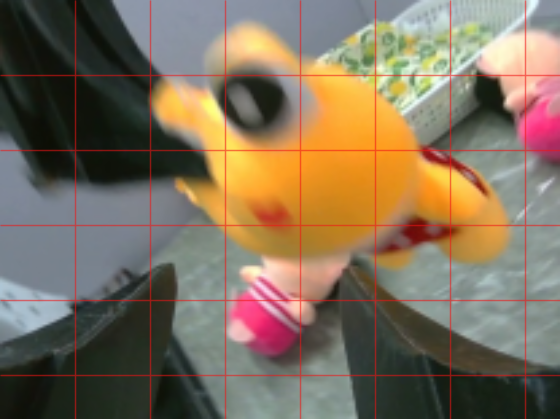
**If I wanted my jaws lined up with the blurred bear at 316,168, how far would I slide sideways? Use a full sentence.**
The TCP must translate sideways to align with the blurred bear at 316,168, by 0.023 metres to the right.

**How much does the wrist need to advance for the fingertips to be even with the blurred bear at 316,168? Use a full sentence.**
The gripper's remaining advance to be level with the blurred bear at 316,168 is 0.043 metres.

